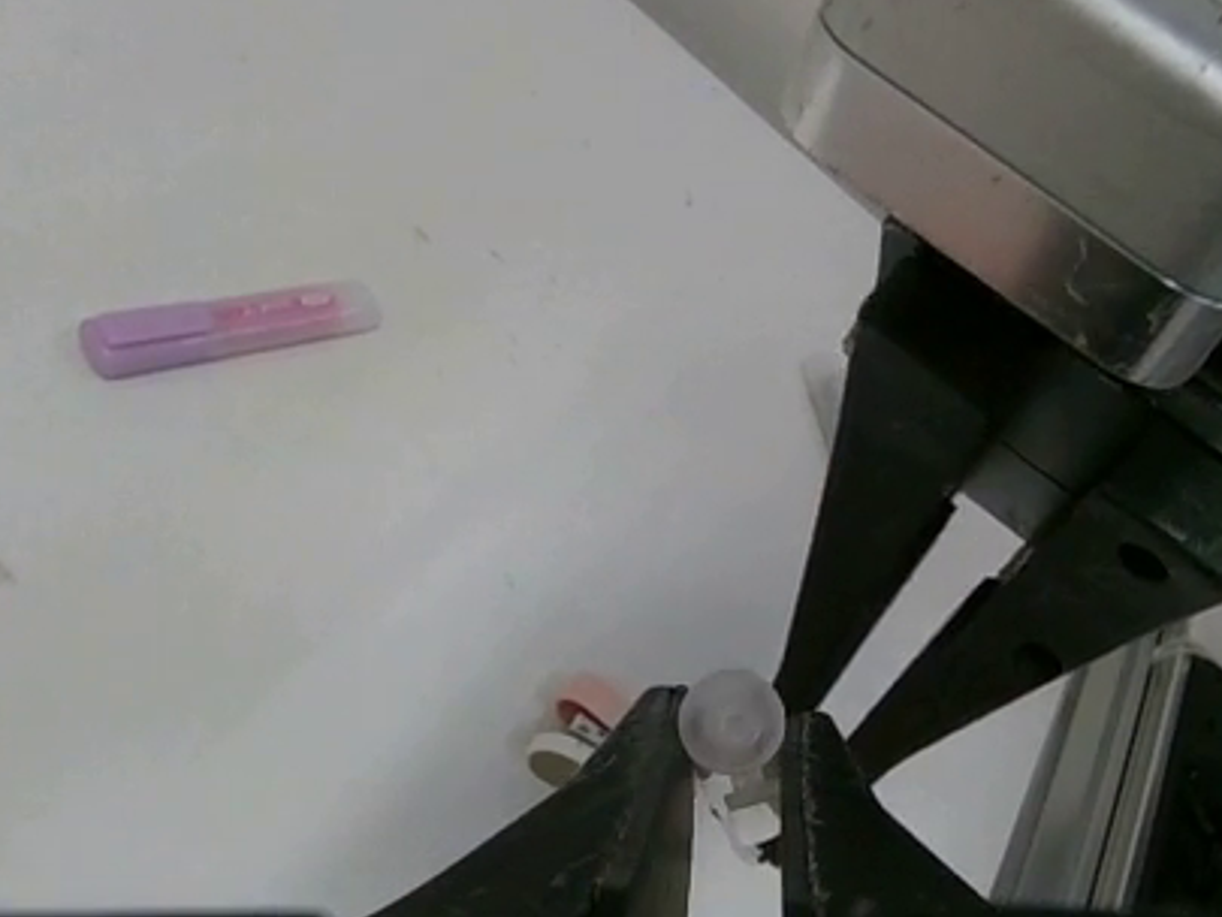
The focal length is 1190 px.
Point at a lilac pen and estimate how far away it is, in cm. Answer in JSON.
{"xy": [164, 336], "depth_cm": 44.6}
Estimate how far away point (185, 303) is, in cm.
45.7
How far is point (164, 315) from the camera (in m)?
0.450
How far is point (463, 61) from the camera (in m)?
0.642
